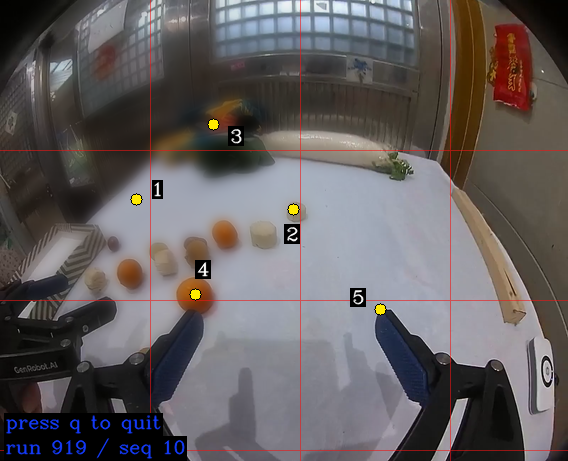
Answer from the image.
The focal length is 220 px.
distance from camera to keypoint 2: 283mm.
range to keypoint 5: 188mm.
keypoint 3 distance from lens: 547mm.
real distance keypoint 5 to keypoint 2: 165mm.
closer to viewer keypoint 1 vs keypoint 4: Keypoint 4.
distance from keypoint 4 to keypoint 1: 349mm.
